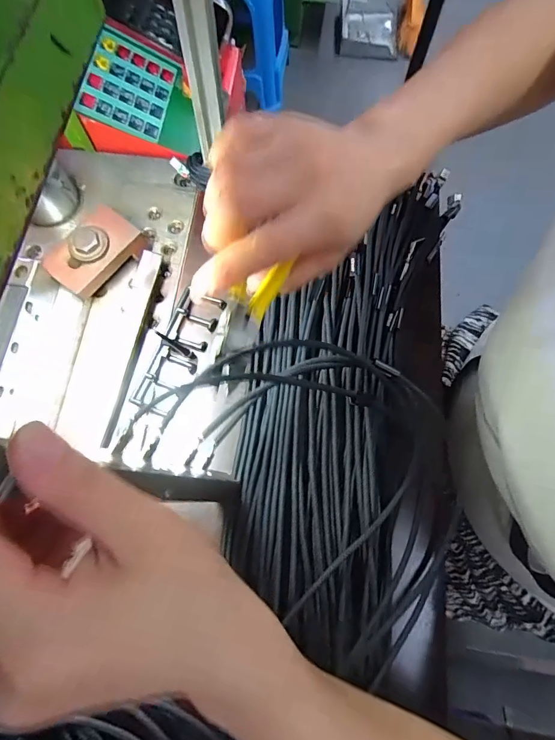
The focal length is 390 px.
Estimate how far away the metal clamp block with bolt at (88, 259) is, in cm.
33.2
